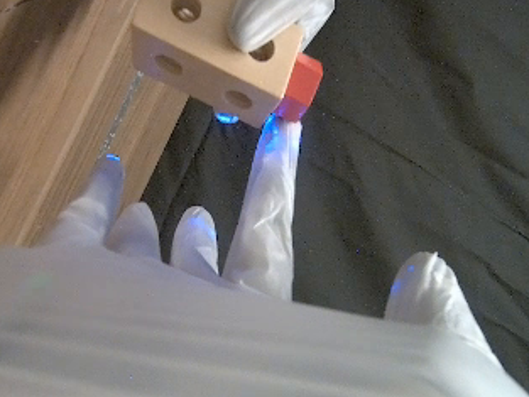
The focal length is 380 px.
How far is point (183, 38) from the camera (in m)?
0.124
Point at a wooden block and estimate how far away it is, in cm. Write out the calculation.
Location: (186, 54)
Opposite edges: (188, 91), (233, 6)
Size in pixels = √((233 - 188)² + (91 - 6)²) = 96 px
Physical size ≈ 3.4 cm
Depth = focal length · physical size / size in pixels = 380 · 3.4 / 96 = 13.5 cm
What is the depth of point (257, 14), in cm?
13.8
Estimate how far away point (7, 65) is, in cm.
20.5
